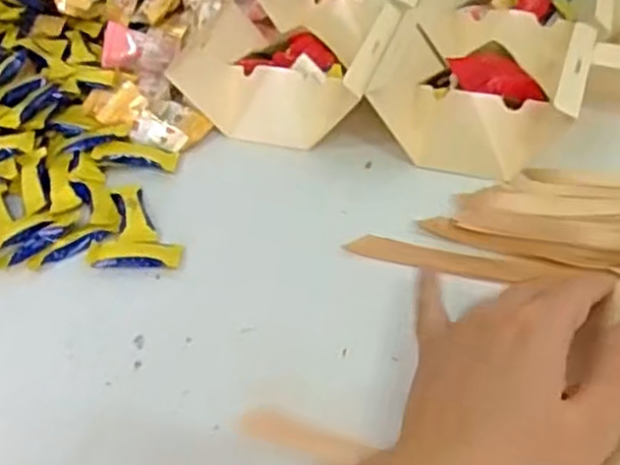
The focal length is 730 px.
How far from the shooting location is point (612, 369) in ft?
1.079

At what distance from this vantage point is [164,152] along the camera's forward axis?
585 mm

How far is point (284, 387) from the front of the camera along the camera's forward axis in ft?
1.428

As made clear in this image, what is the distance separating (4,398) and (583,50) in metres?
0.467

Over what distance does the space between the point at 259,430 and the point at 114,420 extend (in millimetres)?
87

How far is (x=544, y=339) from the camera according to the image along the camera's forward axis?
1.074 feet

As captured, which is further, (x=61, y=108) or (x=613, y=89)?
(x=61, y=108)

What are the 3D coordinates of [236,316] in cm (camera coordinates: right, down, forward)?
(-4.8, 5.4, 47.3)

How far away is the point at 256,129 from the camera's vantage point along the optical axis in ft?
1.969

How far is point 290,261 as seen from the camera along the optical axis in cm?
50.2

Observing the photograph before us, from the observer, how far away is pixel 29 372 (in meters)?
0.454

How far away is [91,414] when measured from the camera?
43.1 centimetres

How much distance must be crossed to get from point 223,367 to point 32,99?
11.73 inches

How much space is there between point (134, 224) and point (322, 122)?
0.171 m

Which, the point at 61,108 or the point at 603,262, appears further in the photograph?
the point at 61,108

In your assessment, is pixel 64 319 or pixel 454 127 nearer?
pixel 64 319

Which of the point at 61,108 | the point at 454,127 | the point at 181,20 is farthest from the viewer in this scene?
the point at 181,20

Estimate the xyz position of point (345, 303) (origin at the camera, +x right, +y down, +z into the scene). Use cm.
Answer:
(2.3, 4.6, 47.5)

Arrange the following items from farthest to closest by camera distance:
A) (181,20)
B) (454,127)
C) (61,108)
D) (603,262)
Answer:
(181,20)
(61,108)
(454,127)
(603,262)

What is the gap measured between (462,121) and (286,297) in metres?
0.196

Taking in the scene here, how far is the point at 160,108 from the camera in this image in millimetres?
615

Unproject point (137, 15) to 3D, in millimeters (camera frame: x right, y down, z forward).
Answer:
(-166, -209, 702)

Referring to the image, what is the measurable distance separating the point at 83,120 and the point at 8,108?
2.39 inches
